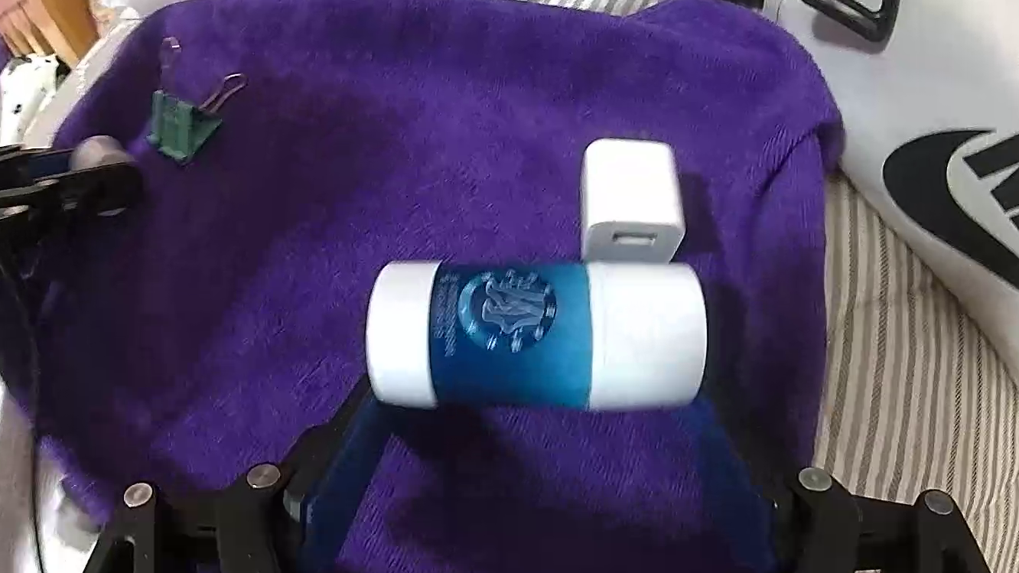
I'm wondering whether the blue-white bottle is less wide than 5.6 centimetres.
Answer: yes
How long is the blue-white bottle in reality (cm)?
Answer: 7.5 centimetres
Given the white charger and the blue-white bottle, return the one farther from the camera.
Answer: the white charger
